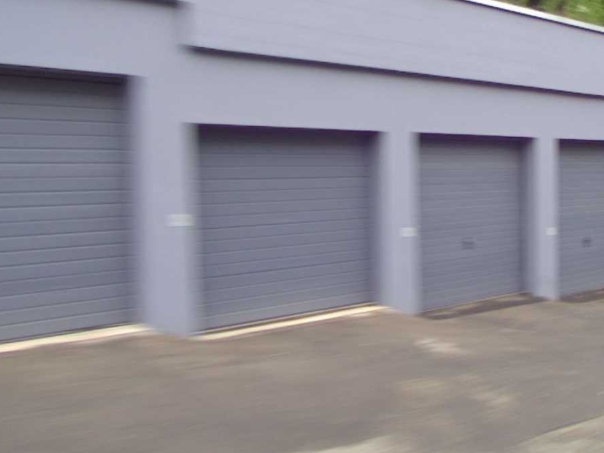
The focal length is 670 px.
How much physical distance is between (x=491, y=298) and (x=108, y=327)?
5298mm

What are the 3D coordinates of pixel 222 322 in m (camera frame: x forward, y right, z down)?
(7.39, -0.82, 0.99)

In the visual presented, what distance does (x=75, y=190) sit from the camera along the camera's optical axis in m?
6.61

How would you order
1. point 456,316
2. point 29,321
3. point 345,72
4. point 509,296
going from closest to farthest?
1. point 29,321
2. point 345,72
3. point 456,316
4. point 509,296

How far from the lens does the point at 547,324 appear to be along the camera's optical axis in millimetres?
7874

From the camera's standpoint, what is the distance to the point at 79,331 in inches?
260

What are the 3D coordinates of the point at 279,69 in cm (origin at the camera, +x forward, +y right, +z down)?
(732, -22, -163)

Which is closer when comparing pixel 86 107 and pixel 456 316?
pixel 86 107

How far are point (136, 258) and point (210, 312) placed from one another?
0.98m

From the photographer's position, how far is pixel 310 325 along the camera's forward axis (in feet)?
23.9

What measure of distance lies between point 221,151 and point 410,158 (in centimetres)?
243

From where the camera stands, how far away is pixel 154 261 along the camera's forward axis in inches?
264

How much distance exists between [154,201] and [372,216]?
112 inches

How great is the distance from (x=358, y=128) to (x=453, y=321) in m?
2.55

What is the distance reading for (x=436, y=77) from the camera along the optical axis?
28.0 ft

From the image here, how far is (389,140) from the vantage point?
8191 mm

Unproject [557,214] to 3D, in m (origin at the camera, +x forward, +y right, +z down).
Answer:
(10.38, 4.13, -0.19)

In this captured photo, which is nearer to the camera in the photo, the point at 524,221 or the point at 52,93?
the point at 52,93

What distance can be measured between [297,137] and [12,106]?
2.88 m

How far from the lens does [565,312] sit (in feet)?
28.2

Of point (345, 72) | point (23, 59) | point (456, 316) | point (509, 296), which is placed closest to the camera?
point (23, 59)

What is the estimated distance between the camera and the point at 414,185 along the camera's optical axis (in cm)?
840
